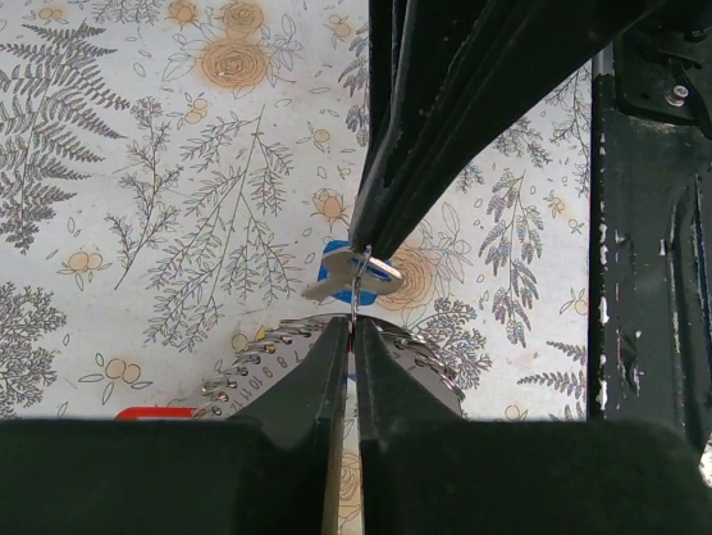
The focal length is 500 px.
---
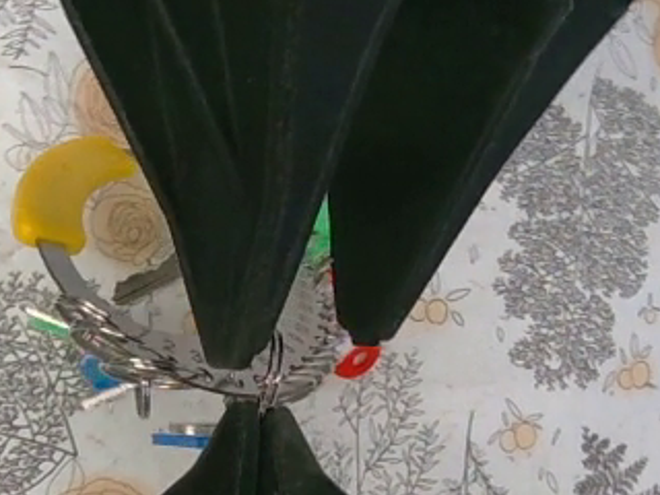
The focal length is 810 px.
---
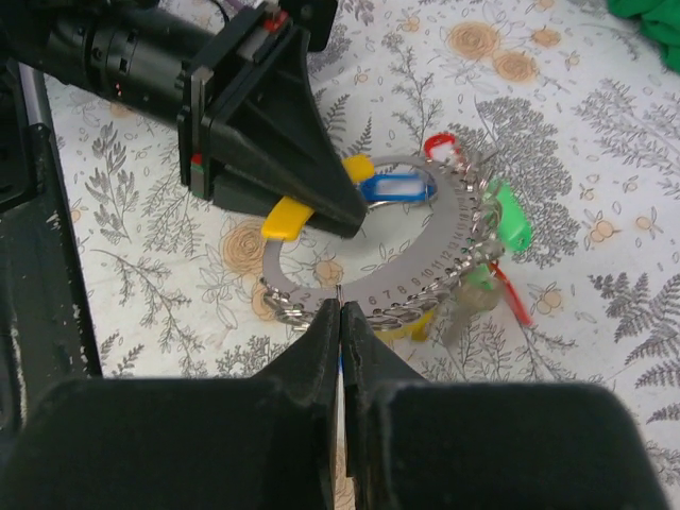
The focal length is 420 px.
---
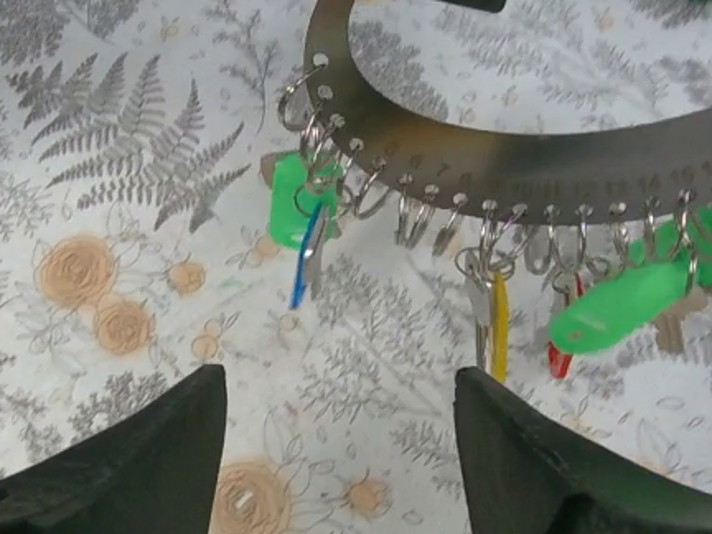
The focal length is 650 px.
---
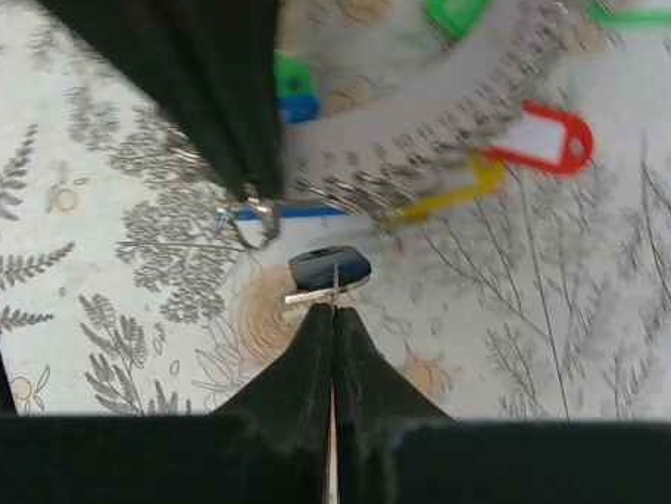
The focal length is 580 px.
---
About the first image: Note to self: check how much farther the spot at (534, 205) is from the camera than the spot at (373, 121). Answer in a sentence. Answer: Compared with the spot at (373, 121), the spot at (534, 205) is farther from the lens by 0.159 m.
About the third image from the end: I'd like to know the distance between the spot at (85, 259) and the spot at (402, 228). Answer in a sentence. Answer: The distance separating the spot at (85, 259) and the spot at (402, 228) is roughly 0.218 m.
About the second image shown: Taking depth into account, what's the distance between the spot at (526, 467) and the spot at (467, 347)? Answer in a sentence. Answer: Between the spot at (526, 467) and the spot at (467, 347), the distance is 0.053 m.
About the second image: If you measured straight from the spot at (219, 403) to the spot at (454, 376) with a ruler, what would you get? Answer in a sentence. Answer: The spot at (219, 403) and the spot at (454, 376) sit about 0.091 m from each other.
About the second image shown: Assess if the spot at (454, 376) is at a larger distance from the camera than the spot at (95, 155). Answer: Yes.
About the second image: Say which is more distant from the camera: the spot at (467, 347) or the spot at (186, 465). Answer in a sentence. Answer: From the camera's viewpoint, the farther of the spot at (467, 347) and the spot at (186, 465) is the spot at (467, 347).
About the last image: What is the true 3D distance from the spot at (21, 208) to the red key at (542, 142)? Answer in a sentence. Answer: A string stretched from the spot at (21, 208) to the red key at (542, 142) would measure 0.186 m.
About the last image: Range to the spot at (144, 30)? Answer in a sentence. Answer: The z-distance from the camera to the spot at (144, 30) is 0.091 m.
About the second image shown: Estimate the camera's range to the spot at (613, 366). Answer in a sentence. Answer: Measured from the camera, the spot at (613, 366) is 0.333 m away.
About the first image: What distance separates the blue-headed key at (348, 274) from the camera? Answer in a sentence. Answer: The distance from the camera to the blue-headed key at (348, 274) is 0.144 m.
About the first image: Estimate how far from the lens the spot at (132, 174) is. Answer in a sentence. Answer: Looking through the camera, the spot at (132, 174) is about 0.275 m away.
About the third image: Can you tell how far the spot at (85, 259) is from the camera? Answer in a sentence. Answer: Along the camera's viewing axis, the spot at (85, 259) is 0.286 m out.
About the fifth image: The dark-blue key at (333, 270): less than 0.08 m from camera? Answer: No.
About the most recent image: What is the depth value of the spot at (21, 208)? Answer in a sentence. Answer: The camera sees the spot at (21, 208) at a depth of 0.203 m.
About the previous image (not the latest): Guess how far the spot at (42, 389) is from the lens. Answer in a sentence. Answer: Relative to the camera, the spot at (42, 389) sits at a depth of 0.299 m.
